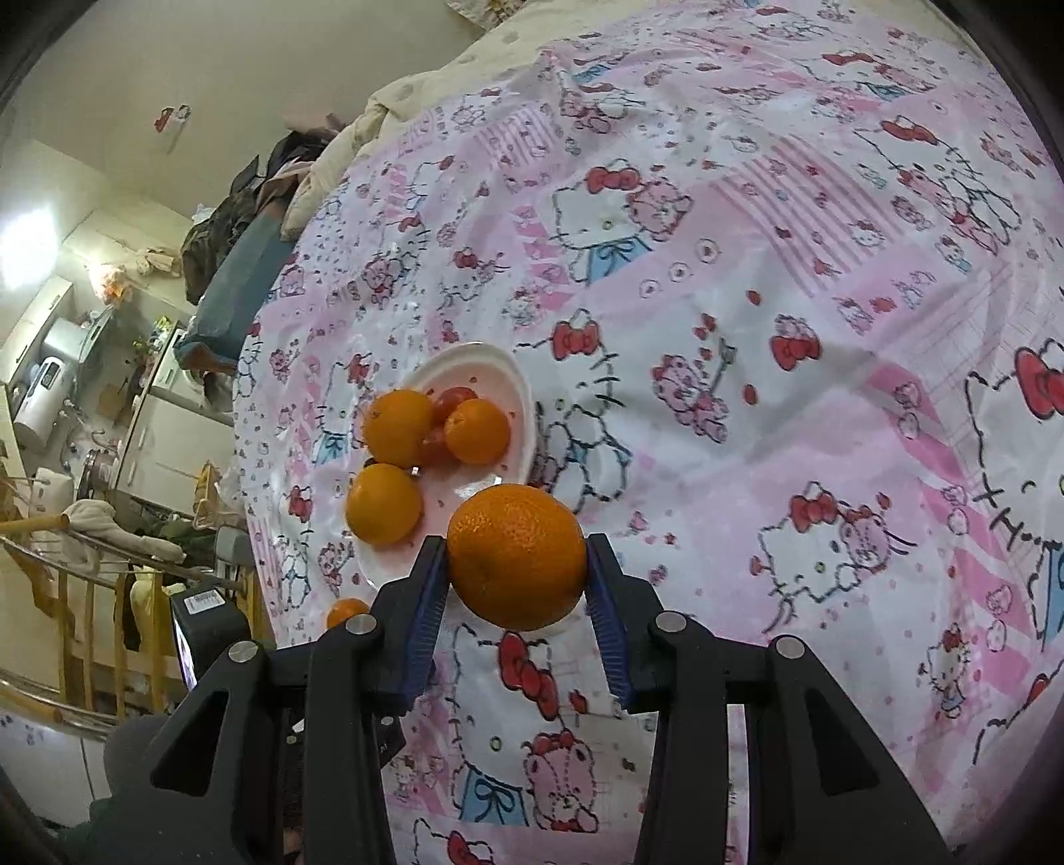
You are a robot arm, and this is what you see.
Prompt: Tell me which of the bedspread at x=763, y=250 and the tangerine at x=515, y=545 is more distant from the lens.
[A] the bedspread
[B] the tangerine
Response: A

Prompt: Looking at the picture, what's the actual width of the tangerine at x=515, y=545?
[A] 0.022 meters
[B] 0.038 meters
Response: B

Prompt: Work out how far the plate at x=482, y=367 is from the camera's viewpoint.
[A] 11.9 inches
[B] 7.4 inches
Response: A

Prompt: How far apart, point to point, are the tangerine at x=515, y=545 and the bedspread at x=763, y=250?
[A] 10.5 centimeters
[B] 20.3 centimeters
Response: B

